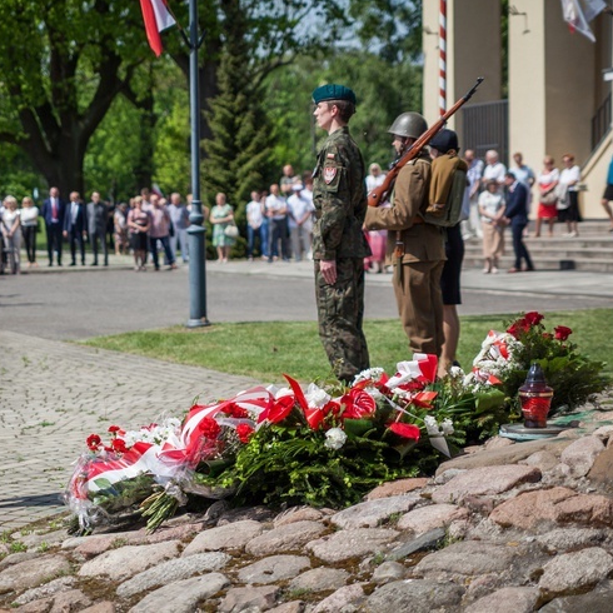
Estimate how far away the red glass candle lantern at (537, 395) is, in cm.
583.2
